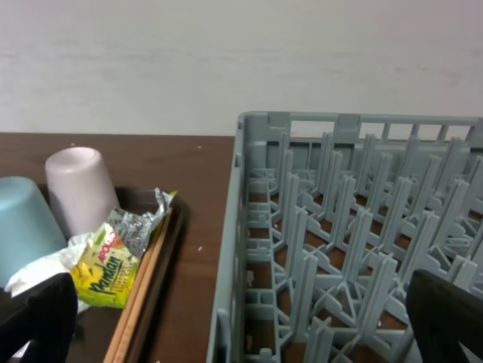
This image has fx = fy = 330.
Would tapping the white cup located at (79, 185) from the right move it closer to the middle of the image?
No.
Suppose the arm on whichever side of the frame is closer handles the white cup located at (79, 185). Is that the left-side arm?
Yes.
